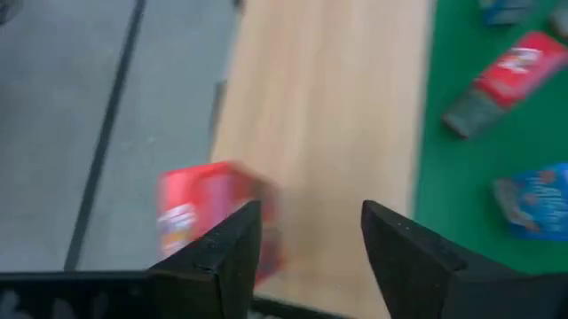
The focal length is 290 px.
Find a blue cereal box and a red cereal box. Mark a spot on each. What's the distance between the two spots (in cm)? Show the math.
Blue cereal box: at (531, 194), depth: about 29.3 cm
Red cereal box: at (531, 61), depth: about 26.7 cm
Difference across the image: about 13.0 cm
Depth difference = 29.3 - 26.7 = 2.6 cm
Straight-line distance = sqrt(difference across the image^2 + depth difference^2) = sqrt(13.0^2 + 2.6^2) = 13.3 cm
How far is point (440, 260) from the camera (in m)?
0.062
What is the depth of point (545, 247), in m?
0.342
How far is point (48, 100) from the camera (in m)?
1.622
